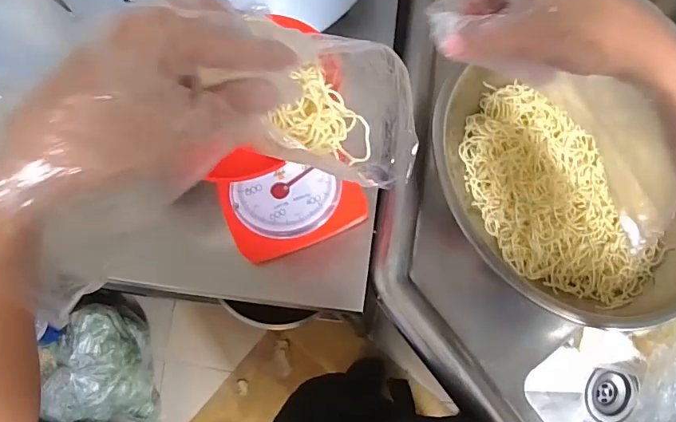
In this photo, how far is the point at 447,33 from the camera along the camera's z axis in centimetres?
24.9

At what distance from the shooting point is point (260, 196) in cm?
48.0

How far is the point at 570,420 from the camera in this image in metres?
0.789

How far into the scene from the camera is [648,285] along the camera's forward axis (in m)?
0.478

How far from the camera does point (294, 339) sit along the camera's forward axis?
1.341 meters

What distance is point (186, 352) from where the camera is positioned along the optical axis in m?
1.362

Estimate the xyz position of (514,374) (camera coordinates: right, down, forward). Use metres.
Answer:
(0.198, 0.177, 0.497)

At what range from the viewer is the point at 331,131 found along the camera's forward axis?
35.7cm

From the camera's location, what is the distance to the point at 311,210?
0.497m

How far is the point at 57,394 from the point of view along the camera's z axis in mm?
1049
